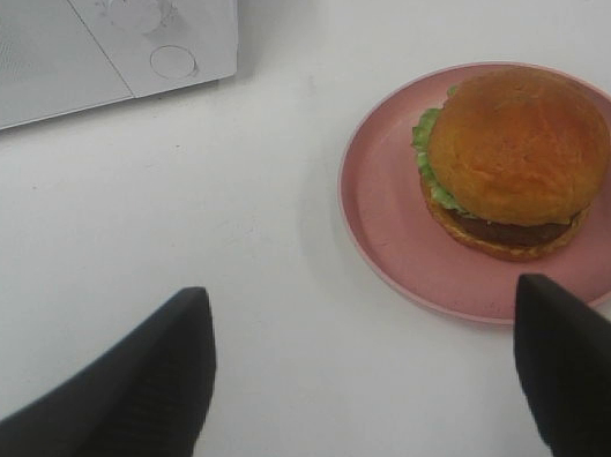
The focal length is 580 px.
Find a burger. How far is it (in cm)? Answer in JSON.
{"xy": [518, 159], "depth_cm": 31.0}
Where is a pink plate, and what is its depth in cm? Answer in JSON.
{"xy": [388, 227], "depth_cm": 40.5}
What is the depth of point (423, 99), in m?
0.451
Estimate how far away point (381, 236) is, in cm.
40.0
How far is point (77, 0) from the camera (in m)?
0.418
